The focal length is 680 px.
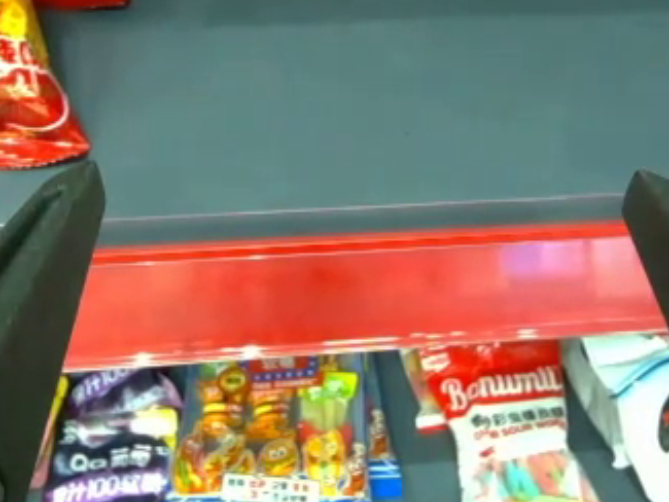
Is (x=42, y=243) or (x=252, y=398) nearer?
(x=42, y=243)

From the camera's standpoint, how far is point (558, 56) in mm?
289

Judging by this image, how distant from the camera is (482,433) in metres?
0.60

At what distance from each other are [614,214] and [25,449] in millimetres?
195

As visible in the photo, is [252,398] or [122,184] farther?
[252,398]

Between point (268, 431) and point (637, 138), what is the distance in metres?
0.43

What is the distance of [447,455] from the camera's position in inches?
24.24

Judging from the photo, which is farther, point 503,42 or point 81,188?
point 503,42

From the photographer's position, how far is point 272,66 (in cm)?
27.6

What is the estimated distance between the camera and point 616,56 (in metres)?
0.29

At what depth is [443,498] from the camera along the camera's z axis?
0.59 m

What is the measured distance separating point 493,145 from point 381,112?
4.4cm

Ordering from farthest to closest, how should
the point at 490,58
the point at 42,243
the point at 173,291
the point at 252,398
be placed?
1. the point at 252,398
2. the point at 490,58
3. the point at 173,291
4. the point at 42,243

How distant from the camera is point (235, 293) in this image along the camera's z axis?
214 millimetres

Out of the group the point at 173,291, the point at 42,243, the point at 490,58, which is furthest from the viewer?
the point at 490,58

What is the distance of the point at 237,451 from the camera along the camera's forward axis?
1.906 feet

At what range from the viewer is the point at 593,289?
228mm

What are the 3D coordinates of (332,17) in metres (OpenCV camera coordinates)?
(-0.001, -0.108, 0.306)

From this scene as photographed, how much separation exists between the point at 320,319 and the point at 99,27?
17.5 centimetres

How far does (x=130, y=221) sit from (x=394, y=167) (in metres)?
0.09

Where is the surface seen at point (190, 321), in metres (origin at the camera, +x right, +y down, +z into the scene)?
(-0.047, 0.023, 0.218)

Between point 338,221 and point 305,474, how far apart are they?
40.5 centimetres

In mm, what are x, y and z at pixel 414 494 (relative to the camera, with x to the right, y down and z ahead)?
(69, 211, 592)
